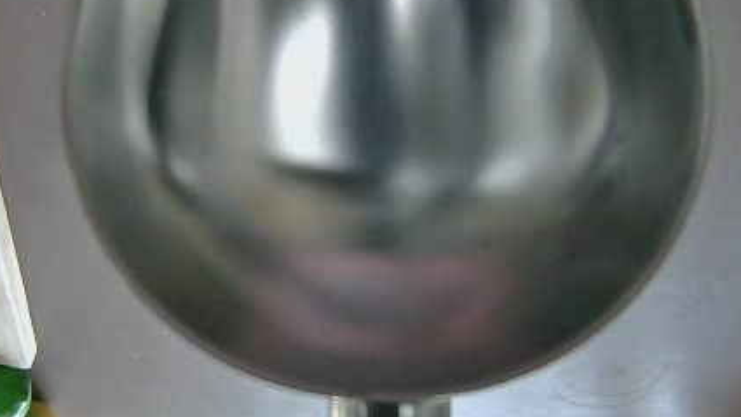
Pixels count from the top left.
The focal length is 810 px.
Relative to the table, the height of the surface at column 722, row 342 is 0 mm.
